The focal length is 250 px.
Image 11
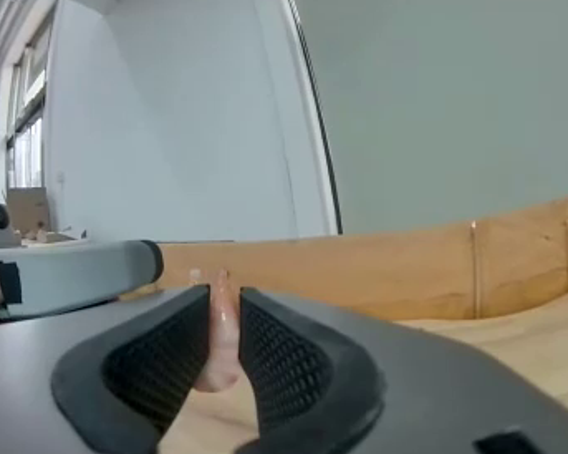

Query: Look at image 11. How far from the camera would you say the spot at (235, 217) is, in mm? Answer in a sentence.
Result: The spot at (235, 217) lies at roughly 999 millimetres from the camera.
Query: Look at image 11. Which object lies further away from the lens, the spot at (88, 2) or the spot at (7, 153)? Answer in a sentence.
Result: As for the spot at (88, 2) and the spot at (7, 153), the farther away is the spot at (7, 153).
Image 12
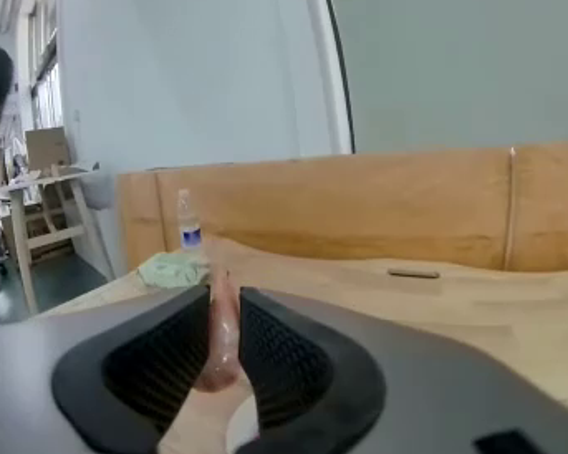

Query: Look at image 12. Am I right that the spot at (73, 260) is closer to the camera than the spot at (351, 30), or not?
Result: no
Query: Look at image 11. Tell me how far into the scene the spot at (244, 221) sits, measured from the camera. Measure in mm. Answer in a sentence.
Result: The distance from the camera to the spot at (244, 221) is 988 millimetres.
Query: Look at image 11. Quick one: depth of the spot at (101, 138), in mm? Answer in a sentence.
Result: The spot at (101, 138) lies at roughly 1270 millimetres from the camera.
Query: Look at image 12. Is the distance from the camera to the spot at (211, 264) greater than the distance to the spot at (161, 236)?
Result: no
